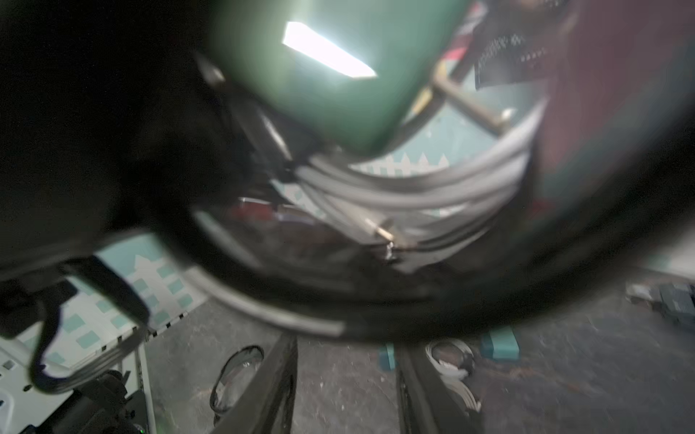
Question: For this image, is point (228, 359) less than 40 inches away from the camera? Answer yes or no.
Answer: Yes.

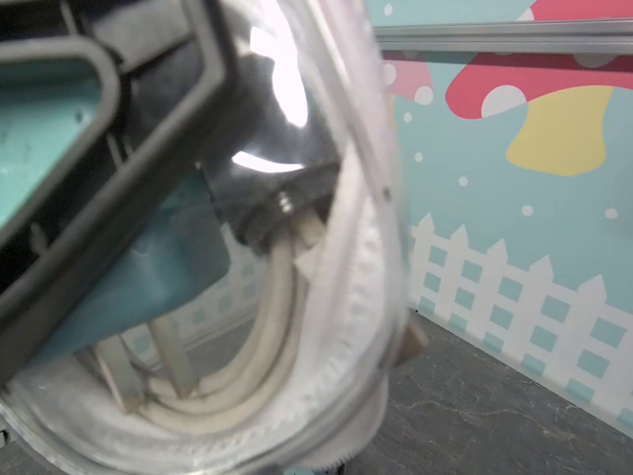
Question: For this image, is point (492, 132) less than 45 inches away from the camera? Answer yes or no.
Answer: Yes.

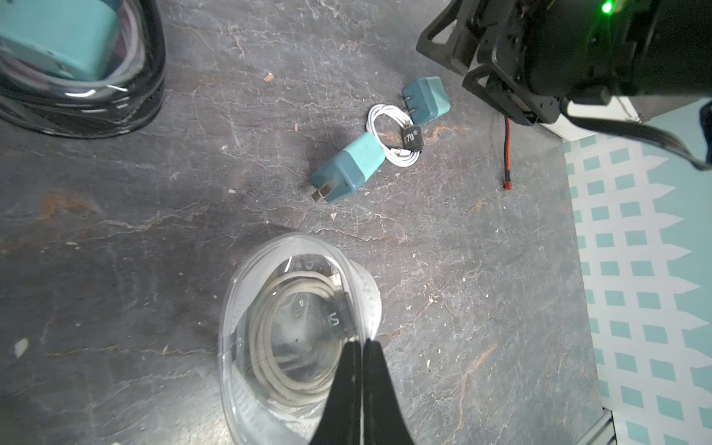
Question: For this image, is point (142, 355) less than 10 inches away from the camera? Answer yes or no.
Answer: Yes.

